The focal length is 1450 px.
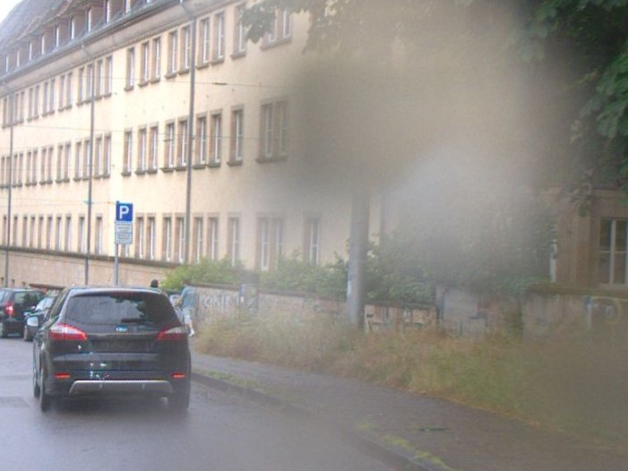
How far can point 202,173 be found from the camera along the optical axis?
5810cm

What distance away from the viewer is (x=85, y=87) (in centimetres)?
7611

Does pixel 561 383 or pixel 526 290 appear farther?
pixel 526 290

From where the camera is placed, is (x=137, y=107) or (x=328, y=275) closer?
(x=328, y=275)

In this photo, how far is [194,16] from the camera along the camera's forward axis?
59.0 metres

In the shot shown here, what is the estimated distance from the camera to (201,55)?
2312 inches

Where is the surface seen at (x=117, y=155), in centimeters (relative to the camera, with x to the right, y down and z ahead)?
(-958, -371, 7021)

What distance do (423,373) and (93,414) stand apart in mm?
4855

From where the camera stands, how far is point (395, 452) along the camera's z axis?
12248 millimetres

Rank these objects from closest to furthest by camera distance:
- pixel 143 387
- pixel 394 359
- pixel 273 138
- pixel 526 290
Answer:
1. pixel 143 387
2. pixel 394 359
3. pixel 526 290
4. pixel 273 138

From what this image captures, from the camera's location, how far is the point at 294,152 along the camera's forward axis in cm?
4908

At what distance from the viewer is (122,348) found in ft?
53.2

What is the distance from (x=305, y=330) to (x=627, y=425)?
43.7 feet

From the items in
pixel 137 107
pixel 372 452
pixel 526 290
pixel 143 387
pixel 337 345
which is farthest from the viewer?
pixel 137 107

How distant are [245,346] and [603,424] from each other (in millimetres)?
15470

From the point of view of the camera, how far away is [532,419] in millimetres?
14793

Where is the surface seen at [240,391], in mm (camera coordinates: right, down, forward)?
(-1040, 2099, 20320)

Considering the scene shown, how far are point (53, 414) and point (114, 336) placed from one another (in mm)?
1293

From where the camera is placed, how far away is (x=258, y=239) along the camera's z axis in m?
52.0

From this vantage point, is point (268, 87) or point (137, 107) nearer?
point (268, 87)

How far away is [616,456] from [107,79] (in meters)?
62.7

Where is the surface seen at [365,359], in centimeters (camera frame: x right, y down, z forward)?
(78, 179, 2200)

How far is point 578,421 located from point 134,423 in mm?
4902
